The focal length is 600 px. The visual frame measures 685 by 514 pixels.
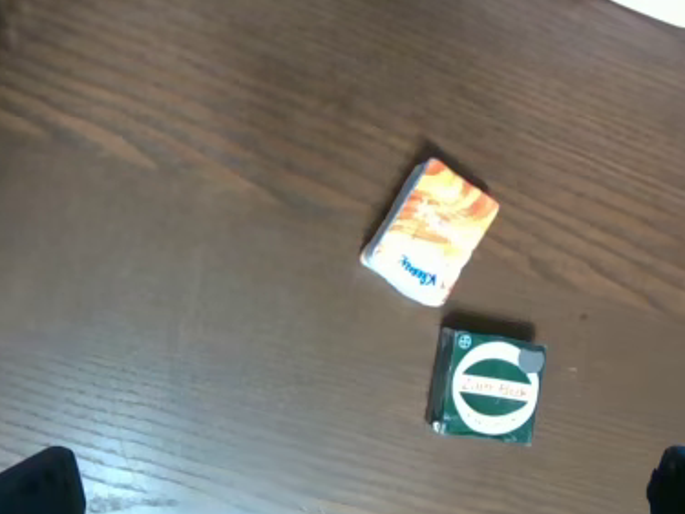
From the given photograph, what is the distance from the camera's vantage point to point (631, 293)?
40.1 centimetres

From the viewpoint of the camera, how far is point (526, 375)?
35.6 centimetres

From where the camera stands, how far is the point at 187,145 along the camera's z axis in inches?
13.79

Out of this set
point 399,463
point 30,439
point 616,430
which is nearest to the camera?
point 30,439

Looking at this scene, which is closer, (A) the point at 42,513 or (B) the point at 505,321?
(A) the point at 42,513

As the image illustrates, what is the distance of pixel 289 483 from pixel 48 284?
0.586 ft

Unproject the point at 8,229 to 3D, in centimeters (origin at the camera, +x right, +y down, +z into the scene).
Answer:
(-18.3, -1.5, 33.0)

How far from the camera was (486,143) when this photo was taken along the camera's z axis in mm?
386

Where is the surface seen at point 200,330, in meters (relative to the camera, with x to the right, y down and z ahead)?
(-0.082, 0.043, 0.346)

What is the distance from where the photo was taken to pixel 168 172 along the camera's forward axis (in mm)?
348

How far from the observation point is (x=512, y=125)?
15.37 inches

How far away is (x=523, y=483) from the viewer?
37.9cm

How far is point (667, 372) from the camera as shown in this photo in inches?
15.90

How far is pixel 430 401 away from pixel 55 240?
23.8 cm

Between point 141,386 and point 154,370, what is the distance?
0.038 ft

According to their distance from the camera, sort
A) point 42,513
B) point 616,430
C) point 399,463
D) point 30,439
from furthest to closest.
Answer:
point 616,430 → point 399,463 → point 30,439 → point 42,513

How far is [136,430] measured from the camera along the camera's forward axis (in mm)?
337

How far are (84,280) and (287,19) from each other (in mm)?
195

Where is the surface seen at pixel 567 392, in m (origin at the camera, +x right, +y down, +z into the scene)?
(0.150, 0.090, 0.388)

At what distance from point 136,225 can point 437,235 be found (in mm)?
173

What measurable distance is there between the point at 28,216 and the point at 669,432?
0.43m

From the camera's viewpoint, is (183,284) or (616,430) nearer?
(183,284)

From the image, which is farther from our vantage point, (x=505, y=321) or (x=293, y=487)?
(x=505, y=321)
